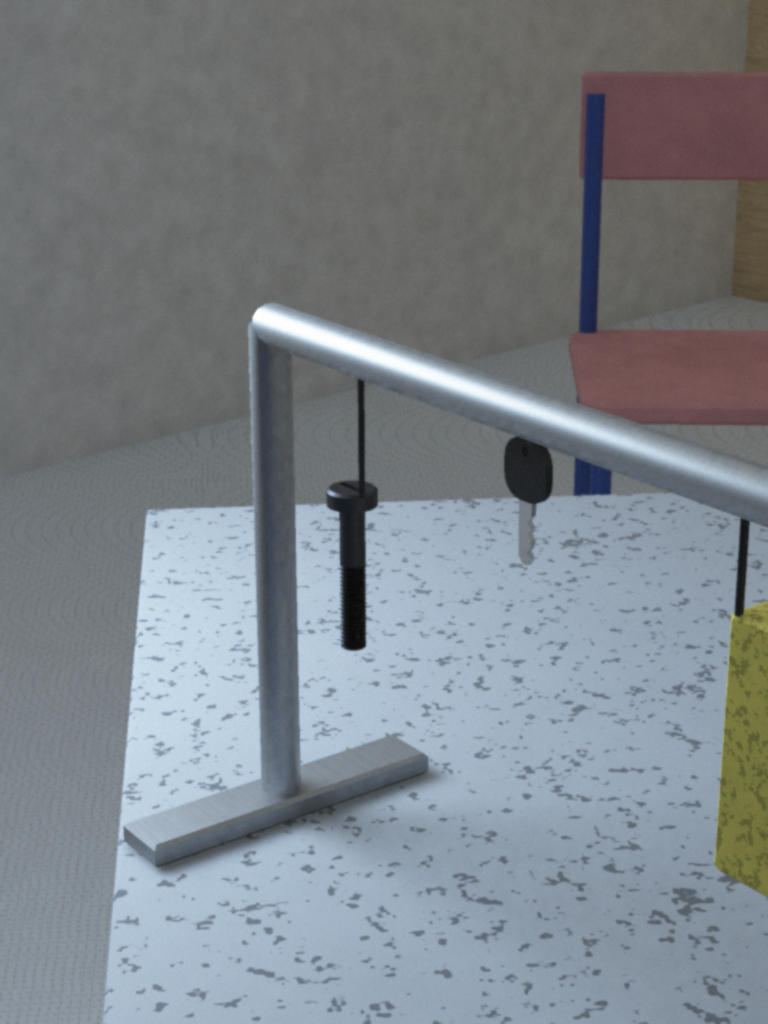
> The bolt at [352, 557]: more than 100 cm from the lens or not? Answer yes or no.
No.
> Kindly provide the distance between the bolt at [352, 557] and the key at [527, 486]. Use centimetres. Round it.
13 cm.
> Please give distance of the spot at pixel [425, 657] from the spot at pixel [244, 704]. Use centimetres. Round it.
12 cm.
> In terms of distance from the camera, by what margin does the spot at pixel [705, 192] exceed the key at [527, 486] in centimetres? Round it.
425 cm.
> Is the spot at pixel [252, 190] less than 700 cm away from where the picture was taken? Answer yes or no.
Yes.
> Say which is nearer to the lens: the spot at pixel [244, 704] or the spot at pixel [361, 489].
The spot at pixel [361, 489].
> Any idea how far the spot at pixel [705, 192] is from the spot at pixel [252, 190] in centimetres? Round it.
154 cm.
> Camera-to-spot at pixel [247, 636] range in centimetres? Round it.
113 cm.
